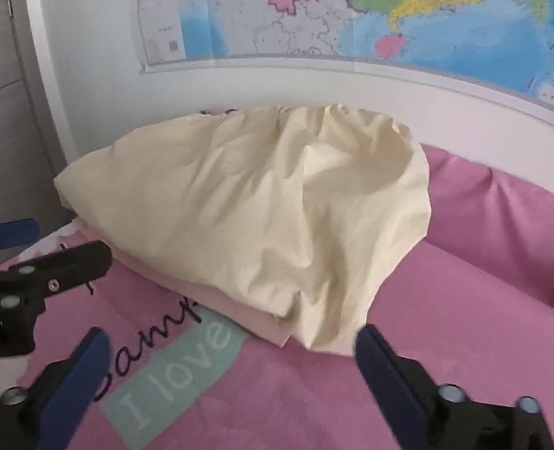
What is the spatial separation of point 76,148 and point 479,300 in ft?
4.601

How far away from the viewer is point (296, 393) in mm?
176

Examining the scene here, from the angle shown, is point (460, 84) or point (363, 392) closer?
point (363, 392)

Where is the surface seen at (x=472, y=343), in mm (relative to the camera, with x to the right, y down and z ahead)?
(150, 84, 192)

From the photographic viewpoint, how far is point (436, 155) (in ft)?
1.027

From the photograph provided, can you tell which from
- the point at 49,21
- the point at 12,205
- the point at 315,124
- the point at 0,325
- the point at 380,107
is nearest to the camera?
the point at 0,325

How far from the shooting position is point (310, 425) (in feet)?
0.516

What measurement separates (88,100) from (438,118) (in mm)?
973

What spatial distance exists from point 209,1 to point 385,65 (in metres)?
0.289

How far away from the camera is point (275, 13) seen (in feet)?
1.147

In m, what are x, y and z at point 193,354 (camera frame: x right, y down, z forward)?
(-0.057, 0.090, 0.202)

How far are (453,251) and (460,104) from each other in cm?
15.7

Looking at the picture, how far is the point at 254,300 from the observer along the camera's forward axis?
181 millimetres

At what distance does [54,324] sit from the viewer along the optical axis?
0.218 meters

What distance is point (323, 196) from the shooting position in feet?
0.644

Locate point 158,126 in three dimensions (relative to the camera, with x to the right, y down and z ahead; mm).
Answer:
(-146, -127, 367)

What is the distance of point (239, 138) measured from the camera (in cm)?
26.7

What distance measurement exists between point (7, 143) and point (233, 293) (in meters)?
1.247

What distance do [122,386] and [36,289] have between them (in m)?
0.125

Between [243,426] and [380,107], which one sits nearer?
[243,426]

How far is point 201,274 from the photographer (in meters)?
0.187

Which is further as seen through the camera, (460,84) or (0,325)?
(460,84)

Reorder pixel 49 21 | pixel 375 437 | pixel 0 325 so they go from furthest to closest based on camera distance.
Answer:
1. pixel 49 21
2. pixel 375 437
3. pixel 0 325
